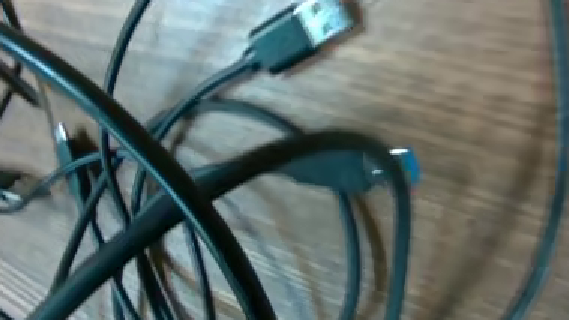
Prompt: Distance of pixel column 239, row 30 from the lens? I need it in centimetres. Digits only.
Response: 15.8

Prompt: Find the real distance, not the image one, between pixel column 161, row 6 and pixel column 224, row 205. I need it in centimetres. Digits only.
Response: 7.3

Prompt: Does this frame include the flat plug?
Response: yes

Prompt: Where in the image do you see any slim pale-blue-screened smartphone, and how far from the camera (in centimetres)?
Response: not in frame

